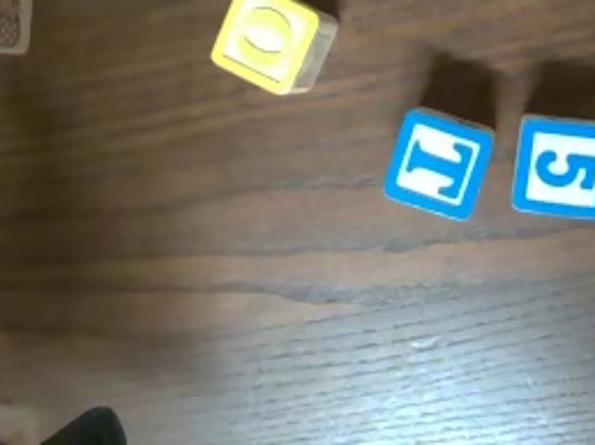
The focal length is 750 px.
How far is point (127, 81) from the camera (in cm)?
29.0
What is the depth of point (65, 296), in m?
0.307
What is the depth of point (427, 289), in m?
0.285
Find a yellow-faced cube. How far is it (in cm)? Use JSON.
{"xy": [277, 35], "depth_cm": 24.8}
